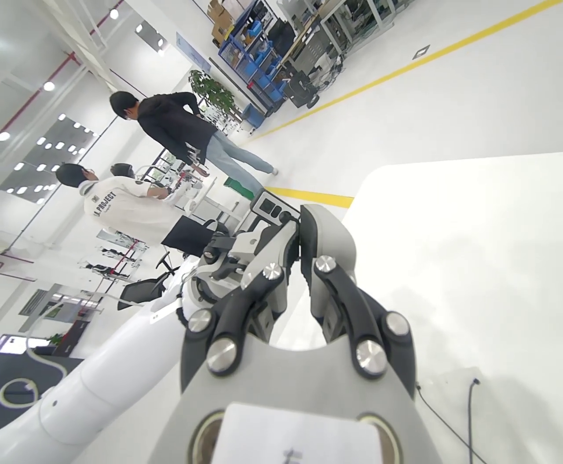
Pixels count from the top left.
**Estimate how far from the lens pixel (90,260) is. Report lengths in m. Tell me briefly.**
4.36 m or so.

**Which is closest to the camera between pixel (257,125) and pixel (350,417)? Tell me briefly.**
Pretty sure it's pixel (350,417).

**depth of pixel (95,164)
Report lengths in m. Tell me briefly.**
5.05 m.

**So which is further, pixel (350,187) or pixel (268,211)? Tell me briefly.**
Pixel (350,187) is deeper.

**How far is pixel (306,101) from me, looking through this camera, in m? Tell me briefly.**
I'd estimate 3.39 m.

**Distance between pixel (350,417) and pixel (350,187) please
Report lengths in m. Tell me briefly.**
About 1.61 m apart.

